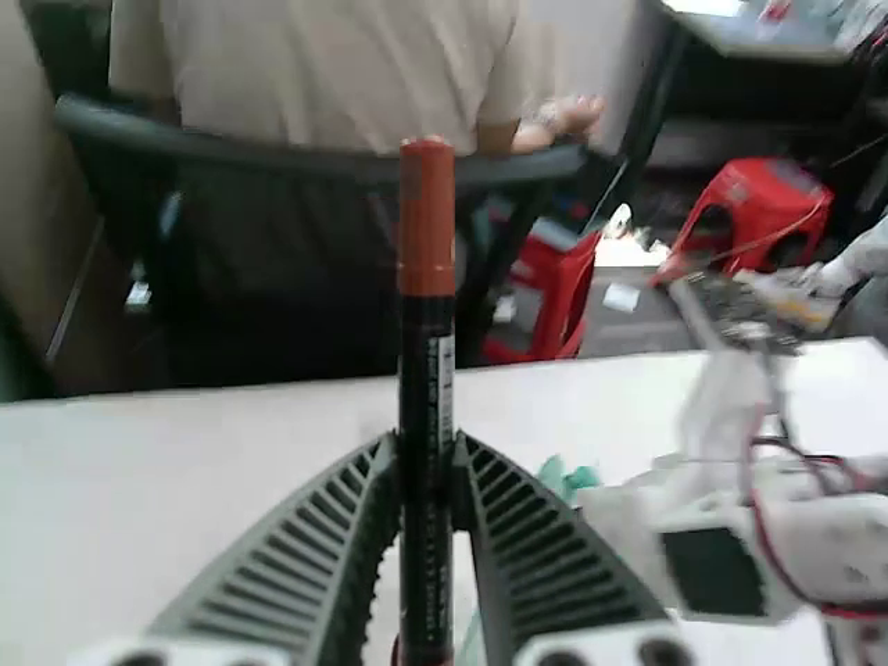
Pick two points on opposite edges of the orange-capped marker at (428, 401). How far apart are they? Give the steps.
Physical span ≈ 1.1 cm
Edges: (400, 401), (453, 401)
Apparent span = 453 − 400 = 53 px
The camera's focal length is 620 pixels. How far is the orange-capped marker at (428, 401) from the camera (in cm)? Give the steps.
Distance from the camera = focal length × physical span / apparent span = 620 × 1.1 / 53 = 12.9 cm
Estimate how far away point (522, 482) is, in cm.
11.4
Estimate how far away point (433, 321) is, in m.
0.123
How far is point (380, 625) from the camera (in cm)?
41.2
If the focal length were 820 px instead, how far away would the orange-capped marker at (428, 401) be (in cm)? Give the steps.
Distance from the camera = focal length × physical span / apparent span = 820 × 1.1 / 53 = 17.0 cm
